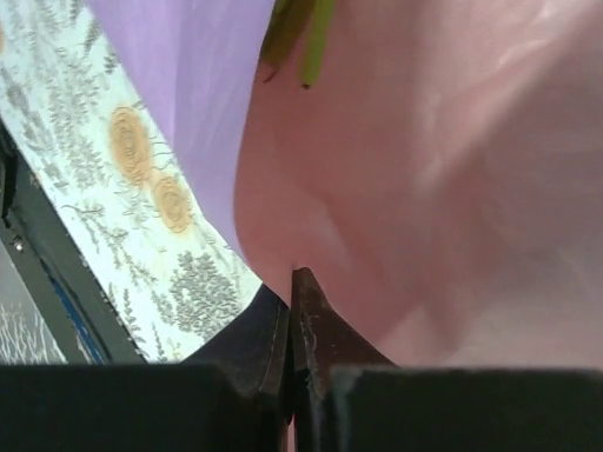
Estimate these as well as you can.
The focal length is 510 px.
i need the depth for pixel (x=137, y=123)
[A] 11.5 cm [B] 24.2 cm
B
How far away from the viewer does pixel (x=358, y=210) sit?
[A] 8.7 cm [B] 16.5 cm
B
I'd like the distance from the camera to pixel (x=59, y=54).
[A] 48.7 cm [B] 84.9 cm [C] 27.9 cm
C
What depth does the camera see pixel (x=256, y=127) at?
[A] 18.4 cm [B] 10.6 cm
A
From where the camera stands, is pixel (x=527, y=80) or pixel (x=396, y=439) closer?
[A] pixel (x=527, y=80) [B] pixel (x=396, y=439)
B
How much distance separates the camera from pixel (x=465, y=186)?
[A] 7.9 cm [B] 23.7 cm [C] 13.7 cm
C
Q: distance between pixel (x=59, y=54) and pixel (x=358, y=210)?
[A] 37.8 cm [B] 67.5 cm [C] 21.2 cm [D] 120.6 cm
C
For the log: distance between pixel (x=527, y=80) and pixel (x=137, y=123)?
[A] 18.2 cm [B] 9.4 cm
A
